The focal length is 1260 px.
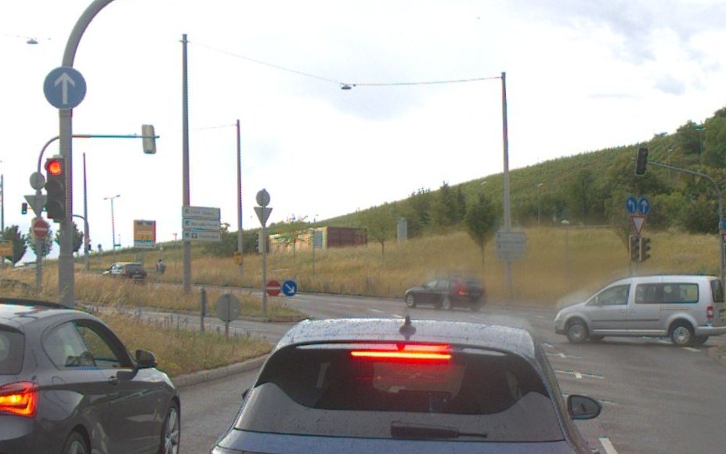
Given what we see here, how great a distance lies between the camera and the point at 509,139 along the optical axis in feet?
223

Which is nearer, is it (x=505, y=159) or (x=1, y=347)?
(x=1, y=347)

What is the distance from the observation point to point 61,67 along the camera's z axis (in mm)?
18087

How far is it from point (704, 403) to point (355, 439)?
16.2 metres

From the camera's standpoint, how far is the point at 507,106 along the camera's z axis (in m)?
68.2

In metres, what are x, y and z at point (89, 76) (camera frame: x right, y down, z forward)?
(-3.86, -2.01, 18.25)

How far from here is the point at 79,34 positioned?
59.7 feet

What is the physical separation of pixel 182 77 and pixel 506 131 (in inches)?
725

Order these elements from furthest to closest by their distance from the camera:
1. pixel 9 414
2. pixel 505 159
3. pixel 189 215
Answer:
1. pixel 505 159
2. pixel 189 215
3. pixel 9 414

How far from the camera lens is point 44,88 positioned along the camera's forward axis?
1778cm

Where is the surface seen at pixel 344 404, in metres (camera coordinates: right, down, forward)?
(-0.07, 0.65, 4.84)

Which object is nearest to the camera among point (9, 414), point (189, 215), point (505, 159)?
point (9, 414)

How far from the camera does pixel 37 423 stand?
789 cm

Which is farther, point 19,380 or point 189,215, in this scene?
point 189,215

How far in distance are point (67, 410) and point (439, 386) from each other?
4.20m

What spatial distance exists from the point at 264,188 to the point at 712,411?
102 feet

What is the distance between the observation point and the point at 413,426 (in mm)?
4620

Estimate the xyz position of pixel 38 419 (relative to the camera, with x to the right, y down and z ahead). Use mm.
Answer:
(-2045, 1155, 8024)

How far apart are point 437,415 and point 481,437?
22cm

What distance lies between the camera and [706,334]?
110 ft

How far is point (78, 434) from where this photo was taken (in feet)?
27.9

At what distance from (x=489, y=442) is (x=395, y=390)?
0.46m
